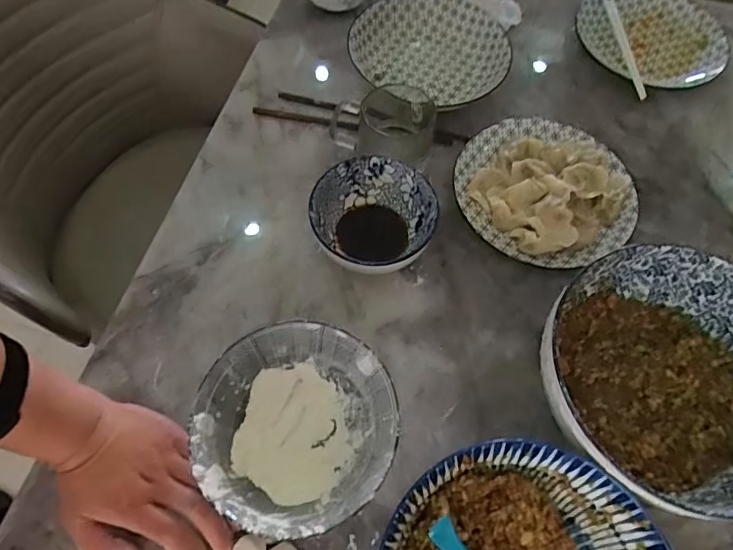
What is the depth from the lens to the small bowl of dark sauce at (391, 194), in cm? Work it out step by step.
Edge pixels: (308, 214), (439, 214)
Real span across the line of sight ≈ 13.6 cm
Apparent span = 439 − 308 = 131 px
Focal length ≈ 500 px
Depth = focal length × real span ÷ apparent span = 500 × 13.6 ÷ 131 = 51.9 cm
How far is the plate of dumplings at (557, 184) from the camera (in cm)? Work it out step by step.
Edge pixels: (454, 192), (637, 193)
Real span across the line of sight ≈ 20.6 cm
Apparent span = √((637 − 454)² + (193 − 192)²) = 183 px
Depth = focal length × real span ÷ apparent span = 500 × 20.6 ÷ 183 = 56.3 cm
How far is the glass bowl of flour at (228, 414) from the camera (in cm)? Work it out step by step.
Edge pixels: (292, 320), (292, 541)
Real span across the line of sight ≈ 18.4 cm
Apparent span = 541 − 320 = 221 px
Depth = focal length × real span ÷ apparent span = 500 × 18.4 ÷ 221 = 41.6 cm
